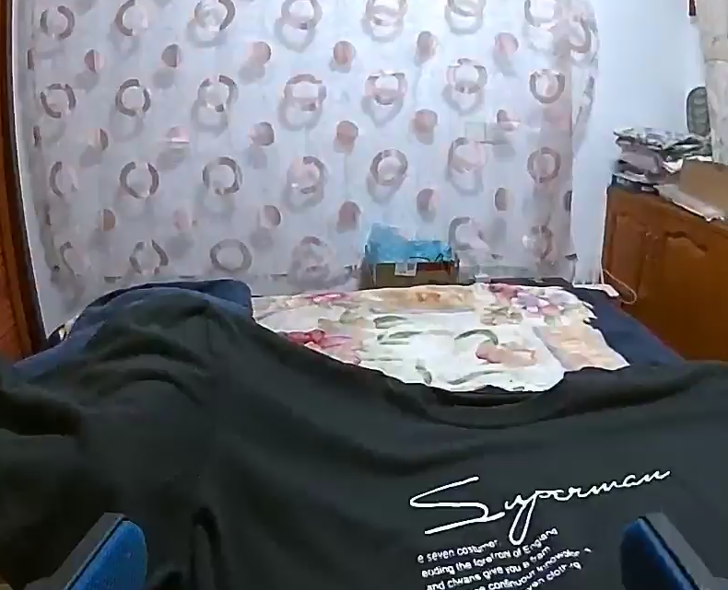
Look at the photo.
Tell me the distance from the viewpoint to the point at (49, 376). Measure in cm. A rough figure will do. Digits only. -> 31
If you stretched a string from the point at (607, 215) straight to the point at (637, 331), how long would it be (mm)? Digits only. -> 1085
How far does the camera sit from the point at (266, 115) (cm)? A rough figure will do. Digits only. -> 197
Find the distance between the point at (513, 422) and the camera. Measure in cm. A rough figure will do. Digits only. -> 43
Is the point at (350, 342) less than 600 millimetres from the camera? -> no
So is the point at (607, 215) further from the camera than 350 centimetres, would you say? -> no
